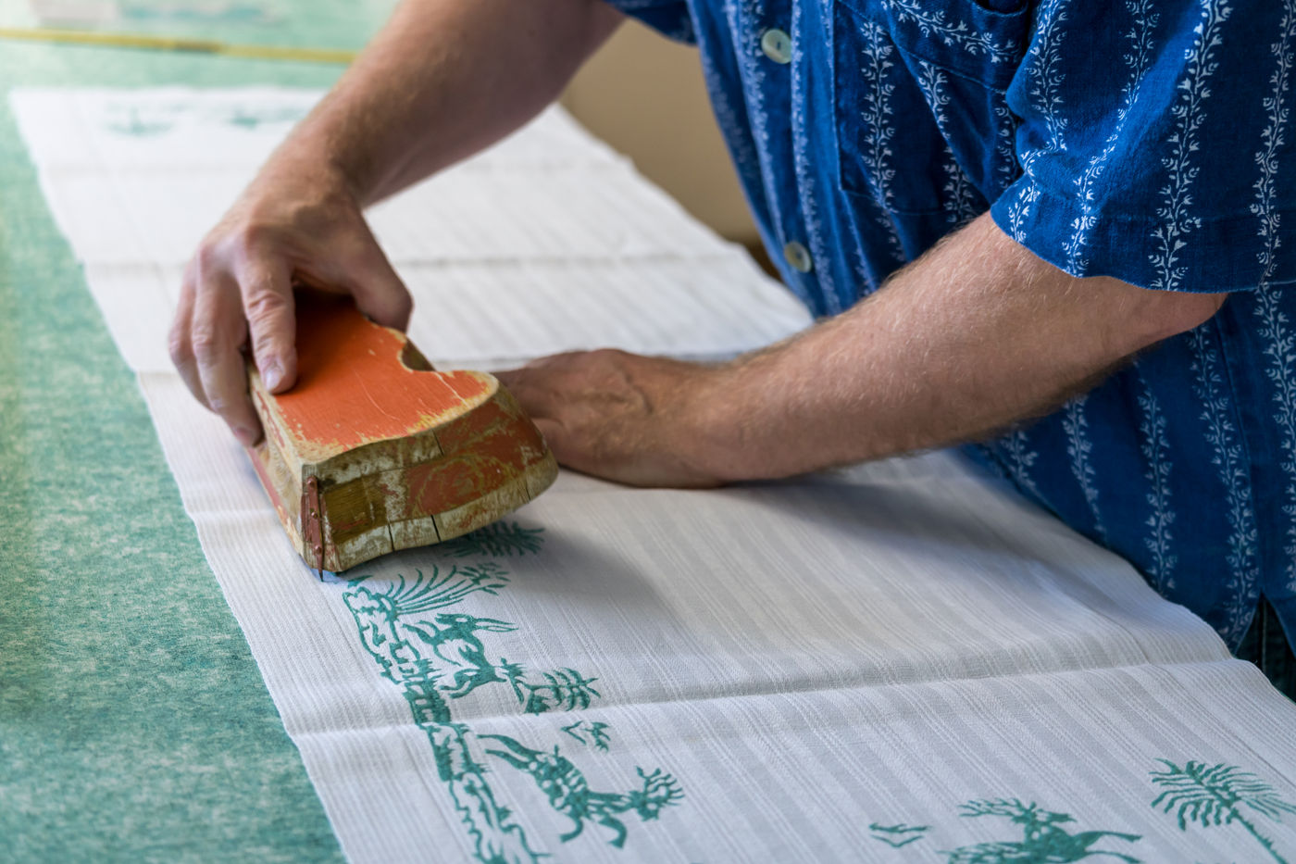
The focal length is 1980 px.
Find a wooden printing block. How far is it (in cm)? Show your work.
Position in the image: (386, 443)
Endpoints: (255, 404), (547, 487)
Apparent size = √((547 - 255)² + (487 - 404)²) = 304 px
Real size ≈ 15.5 cm
Distance = focal length × real size / apparent size = 1980 × 15.5 / 304 = 101.0 cm
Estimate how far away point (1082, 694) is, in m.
0.979
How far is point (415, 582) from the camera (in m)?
0.995
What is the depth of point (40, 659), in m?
0.927
